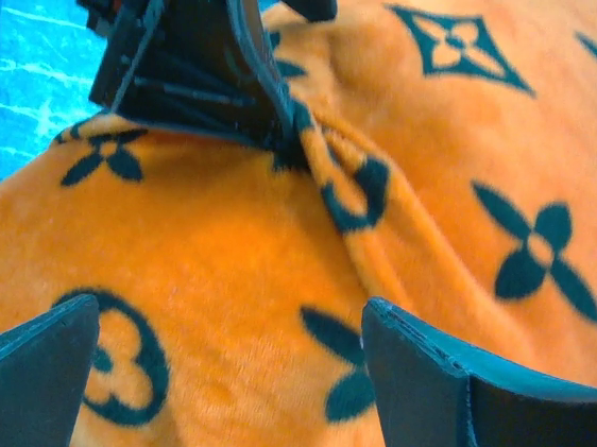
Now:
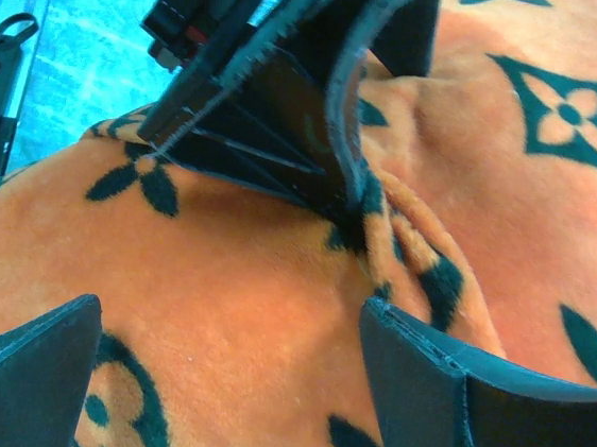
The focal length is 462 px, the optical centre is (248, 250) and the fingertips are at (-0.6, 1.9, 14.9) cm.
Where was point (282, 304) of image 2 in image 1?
[244, 226]
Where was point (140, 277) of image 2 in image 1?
[120, 235]
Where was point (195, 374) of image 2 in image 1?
[181, 300]
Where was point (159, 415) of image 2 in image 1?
[156, 345]
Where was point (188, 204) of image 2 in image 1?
[151, 168]
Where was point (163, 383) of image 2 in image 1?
[154, 316]
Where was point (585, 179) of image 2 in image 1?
[475, 88]
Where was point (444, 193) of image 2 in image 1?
[364, 116]
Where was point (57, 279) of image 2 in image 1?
[46, 256]
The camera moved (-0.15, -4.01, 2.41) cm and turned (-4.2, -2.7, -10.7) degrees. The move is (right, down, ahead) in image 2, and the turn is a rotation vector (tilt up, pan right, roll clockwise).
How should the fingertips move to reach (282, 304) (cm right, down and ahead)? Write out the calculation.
Match in image 1: (244, 226)
Lens distortion: small
With the camera's turn undone = (244, 226) rotated by (4.2, 2.7, 10.7) degrees = (273, 194)
Parallax in y = 194 - 304 = -110 px
Pixels from centre = 194 - 250 = -56 px
Depth = (focal length · move down - pixels from centre · move ahead) / parallax = (462 · (-4.01) - (-56) · 2.41) / (-110) = (-1852.62 - (-134.96)) / (-110) = -1717.66 / (-110) = 15.6 cm
Right of the camera = (x - centre x) · depth / focal length = (282 - 248) · 15.6 / 462 = 1.1 cm
Down from the camera = (y - centre y) · depth / focal length = (304 - 250) · 15.6 / 462 = 1.8 cm
From the fingertips = (right, down, depth) - fingertips = (1.1, 1.8, 15.6) - (-0.6, 1.9, 14.9) = (1.7, -0.1, 0.7) cm
Between the fingers? yes
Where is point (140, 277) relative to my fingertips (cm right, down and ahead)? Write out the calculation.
Match in image 1: (120, 235)
Lens distortion: small
With the camera's turn undone = (120, 235) rotated by (4.2, 2.7, 10.7) degrees = (150, 180)
Parallax in y = 180 - 277 = -97 px
Pixels from centre = 180 - 250 = -70 px
Depth = (focal length · move down - pixels from centre · move ahead) / parallax = (462 · (-4.01) - (-70) · 2.41) / (-97) = (-1852.62 - (-168.7)) / (-97) = -1683.92 / (-97) = 17.4 cm
Right of the camera = (x - centre x) · depth / focal length = (140 - 248) · 17.4 / 462 = -4.1 cm
Down from the camera = (y - centre y) · depth / focal length = (277 - 250) · 17.4 / 462 = 1.0 cm
From the fingertips = (right, down, depth) - fingertips = (-4.1, 1.0, 17.4) - (-0.6, 1.9, 14.9) = (-3.5, -0.9, 2.5) cm
Between the fingers? no
